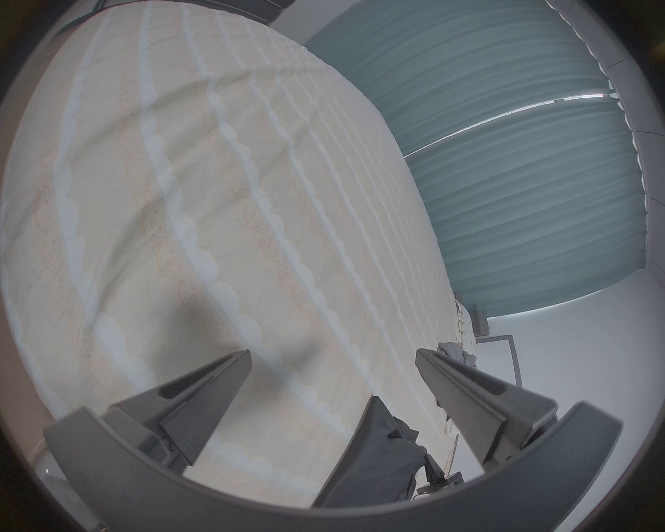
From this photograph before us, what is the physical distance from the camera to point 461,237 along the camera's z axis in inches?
51.73

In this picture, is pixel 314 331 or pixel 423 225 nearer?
pixel 314 331

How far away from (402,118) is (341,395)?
1.725 metres

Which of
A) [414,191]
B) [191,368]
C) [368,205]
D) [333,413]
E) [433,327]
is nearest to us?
[191,368]

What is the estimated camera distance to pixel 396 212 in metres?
0.475

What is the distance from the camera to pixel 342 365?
0.616ft

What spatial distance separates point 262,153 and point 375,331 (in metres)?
0.275

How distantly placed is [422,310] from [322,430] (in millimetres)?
422

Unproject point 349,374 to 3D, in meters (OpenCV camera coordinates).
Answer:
(0.022, 0.129, 0.193)

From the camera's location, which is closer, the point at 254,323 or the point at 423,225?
the point at 254,323

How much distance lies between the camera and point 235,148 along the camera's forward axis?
5.52 inches

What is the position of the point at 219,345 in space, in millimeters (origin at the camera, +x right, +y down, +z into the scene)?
(-76, 54, 105)

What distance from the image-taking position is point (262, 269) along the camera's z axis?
14.5cm

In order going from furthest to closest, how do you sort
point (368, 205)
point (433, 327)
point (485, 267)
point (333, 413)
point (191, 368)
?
point (485, 267)
point (433, 327)
point (368, 205)
point (333, 413)
point (191, 368)

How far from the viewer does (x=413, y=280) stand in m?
0.451

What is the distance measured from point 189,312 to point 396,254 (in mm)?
382

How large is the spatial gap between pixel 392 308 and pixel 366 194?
22.7 centimetres

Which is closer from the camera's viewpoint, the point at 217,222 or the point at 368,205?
the point at 217,222

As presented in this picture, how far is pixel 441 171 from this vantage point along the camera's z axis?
1.178 meters

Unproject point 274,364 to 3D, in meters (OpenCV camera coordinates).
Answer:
(-0.046, 0.080, 0.132)

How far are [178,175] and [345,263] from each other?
0.200 meters

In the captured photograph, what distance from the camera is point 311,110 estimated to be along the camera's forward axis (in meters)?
0.263

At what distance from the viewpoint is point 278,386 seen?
128 millimetres
